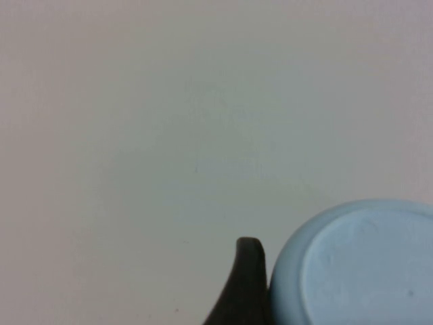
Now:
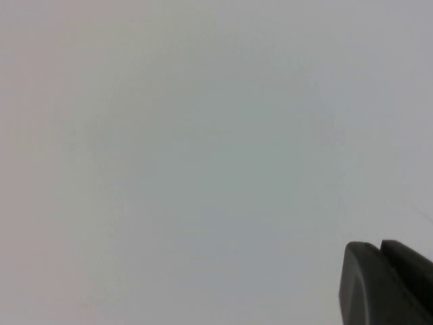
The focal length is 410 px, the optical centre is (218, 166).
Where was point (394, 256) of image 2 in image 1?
on the gripper
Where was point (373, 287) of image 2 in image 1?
on the gripper
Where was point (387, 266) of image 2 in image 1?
on the gripper
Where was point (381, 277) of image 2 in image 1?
on the gripper
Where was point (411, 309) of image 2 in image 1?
on the gripper
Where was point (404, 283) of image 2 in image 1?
on the gripper
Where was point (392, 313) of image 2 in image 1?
on the gripper
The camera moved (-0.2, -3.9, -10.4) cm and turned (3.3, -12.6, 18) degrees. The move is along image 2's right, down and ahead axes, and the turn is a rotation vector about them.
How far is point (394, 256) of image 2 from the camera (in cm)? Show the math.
In image 1: it moves with the camera, so can't triangulate
Depth by eye ≈ 10.5 cm
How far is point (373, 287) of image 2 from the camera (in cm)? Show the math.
In image 1: it moves with the camera, so can't triangulate
Depth by eye ≈ 8.9 cm
